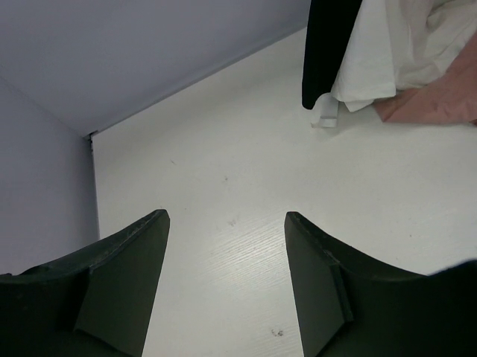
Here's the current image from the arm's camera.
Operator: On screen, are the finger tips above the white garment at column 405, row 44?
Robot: no
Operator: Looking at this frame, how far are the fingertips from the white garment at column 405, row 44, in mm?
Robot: 394 millimetres
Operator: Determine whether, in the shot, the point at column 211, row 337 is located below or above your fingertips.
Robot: below
